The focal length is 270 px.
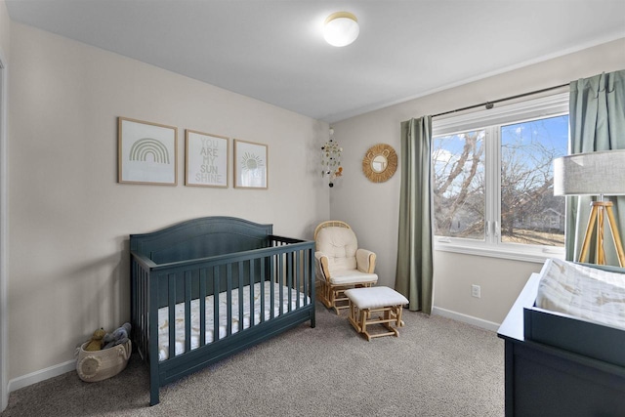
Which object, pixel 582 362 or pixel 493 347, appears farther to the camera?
pixel 493 347

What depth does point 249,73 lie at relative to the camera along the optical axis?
2.49 metres

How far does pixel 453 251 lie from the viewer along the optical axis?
2809 mm

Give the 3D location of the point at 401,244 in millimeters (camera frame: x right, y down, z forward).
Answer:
(1030, 416, 3088)

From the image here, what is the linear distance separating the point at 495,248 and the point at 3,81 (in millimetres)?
3934

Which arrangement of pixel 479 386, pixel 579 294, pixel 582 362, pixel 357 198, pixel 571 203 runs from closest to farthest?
pixel 582 362 → pixel 579 294 → pixel 479 386 → pixel 571 203 → pixel 357 198

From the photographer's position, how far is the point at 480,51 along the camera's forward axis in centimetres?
212

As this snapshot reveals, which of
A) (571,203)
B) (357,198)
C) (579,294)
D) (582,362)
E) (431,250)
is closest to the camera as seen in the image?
(582,362)

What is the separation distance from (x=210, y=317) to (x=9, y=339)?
1229 millimetres

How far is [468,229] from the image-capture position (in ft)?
9.20

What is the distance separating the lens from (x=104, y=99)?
2080 mm

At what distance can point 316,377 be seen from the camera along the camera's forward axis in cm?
188

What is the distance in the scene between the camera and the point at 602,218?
175cm

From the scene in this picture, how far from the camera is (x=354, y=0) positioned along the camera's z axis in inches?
62.9

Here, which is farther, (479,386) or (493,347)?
(493,347)

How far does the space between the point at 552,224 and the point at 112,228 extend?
3676 millimetres

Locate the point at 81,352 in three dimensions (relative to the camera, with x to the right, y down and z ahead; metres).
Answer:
(-1.57, 0.98, 1.82)

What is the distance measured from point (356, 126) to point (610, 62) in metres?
2.30

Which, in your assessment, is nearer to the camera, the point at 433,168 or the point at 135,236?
the point at 135,236

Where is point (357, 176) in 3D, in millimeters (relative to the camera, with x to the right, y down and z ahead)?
(614, -435, 3621)

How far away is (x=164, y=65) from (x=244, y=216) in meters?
1.58

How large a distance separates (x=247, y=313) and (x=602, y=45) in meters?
3.41

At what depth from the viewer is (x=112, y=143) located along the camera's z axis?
2123 mm
